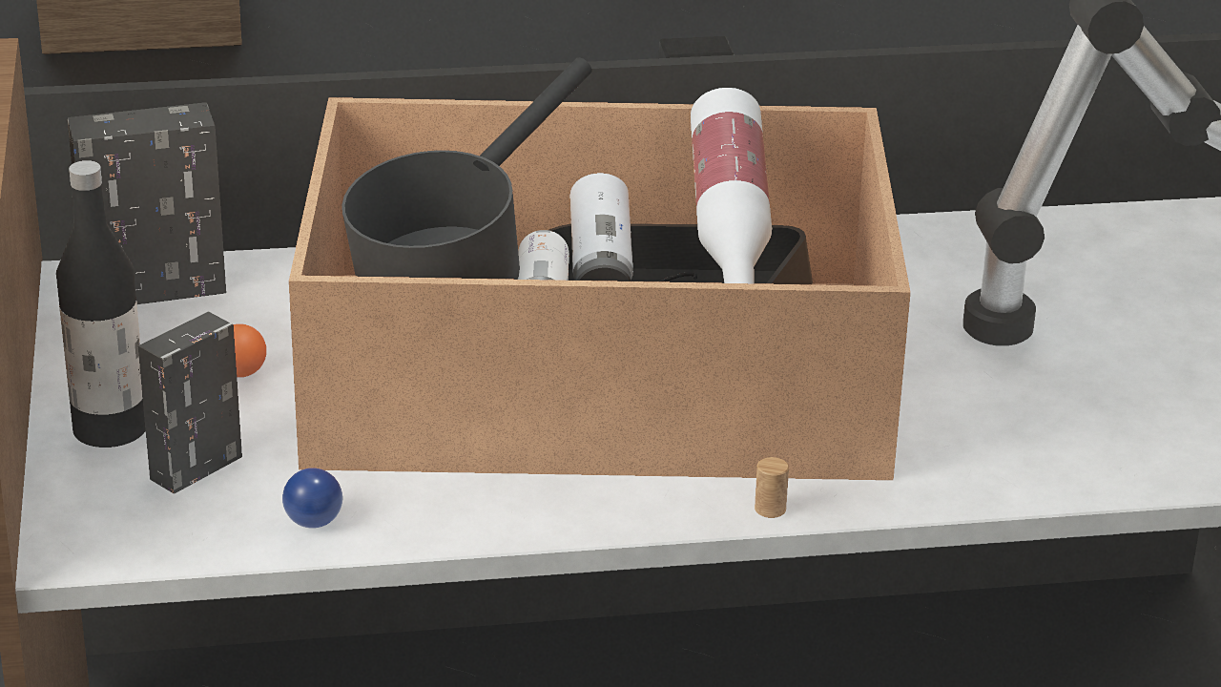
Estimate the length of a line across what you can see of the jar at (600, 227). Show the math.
Actual span ≈ 6.1 cm
Edges: (572, 229), (630, 226)
Span in pixels = √((630 − 572)² + (229 − 226)²) = 58 px
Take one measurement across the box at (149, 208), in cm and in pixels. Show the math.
Actual span ≈ 21.9 cm
Edges: (139, 110), (160, 301)
Span in pixels = √((160 − 139)² + (301 − 110)²) = 192 px
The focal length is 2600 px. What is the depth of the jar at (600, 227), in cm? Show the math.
Distance = focal length × actual span / span in pixels = 2600 × 6.1 / 58 = 273.4 cm
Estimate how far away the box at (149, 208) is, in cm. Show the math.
Distance = focal length × actual span / span in pixels = 2600 × 21.9 / 192 = 296.6 cm
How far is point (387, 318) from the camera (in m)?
2.53
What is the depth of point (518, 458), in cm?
261.2
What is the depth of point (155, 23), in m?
5.01
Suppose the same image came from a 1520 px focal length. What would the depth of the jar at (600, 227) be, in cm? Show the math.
Distance = focal length × actual span / span in pixels = 1520 × 6.1 / 58 = 159.9 cm
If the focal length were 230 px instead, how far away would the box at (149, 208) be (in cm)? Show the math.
Distance = focal length × actual span / span in pixels = 230 × 21.9 / 192 = 26.2 cm
